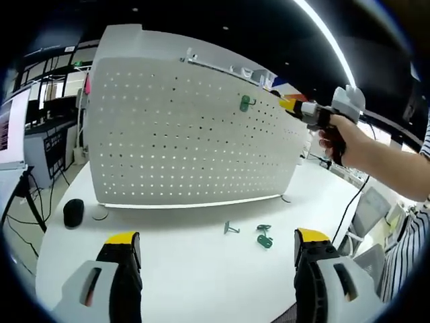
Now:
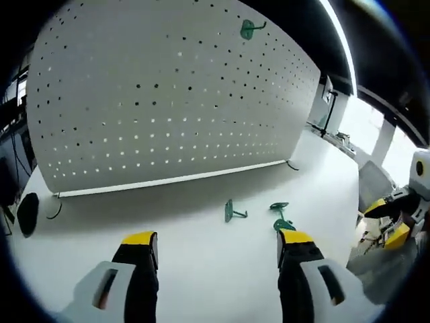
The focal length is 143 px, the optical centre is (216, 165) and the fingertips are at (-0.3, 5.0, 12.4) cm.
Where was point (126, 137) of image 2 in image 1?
[156, 176]
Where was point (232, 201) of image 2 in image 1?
[229, 222]
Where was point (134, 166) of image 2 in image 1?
[159, 194]
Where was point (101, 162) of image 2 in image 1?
[136, 189]
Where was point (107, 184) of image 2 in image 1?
[139, 203]
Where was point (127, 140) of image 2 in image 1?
[156, 178]
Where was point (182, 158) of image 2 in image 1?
[191, 192]
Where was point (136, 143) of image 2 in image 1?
[161, 180]
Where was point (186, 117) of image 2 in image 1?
[195, 167]
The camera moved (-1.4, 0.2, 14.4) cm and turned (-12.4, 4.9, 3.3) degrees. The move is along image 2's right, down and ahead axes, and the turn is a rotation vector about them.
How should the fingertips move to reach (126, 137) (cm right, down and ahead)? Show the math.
Match in image 1: (156, 176)
Lens distortion: too large to triangulate
Depth ~ 18.1 cm
Right of the camera ~ -13.5 cm
Down from the camera ~ -4.2 cm
From the fingertips = (right, down, depth) - fingertips = (-13.5, -4.2, 18.1) - (-0.3, 5.0, 12.4) = (-13.2, -9.2, 5.7) cm
Is that point where the fingertips would close? no
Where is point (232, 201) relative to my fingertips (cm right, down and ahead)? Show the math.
Match in image 1: (229, 222)
Lens distortion: too large to triangulate
Depth ~ 24.2 cm
Right of the camera ~ 2.7 cm
Down from the camera ~ 6.3 cm
From the fingertips = (right, down, depth) - fingertips = (2.7, 6.3, 24.2) - (-0.3, 5.0, 12.4) = (3.0, 1.3, 11.8) cm
Is that point where the fingertips would close? no
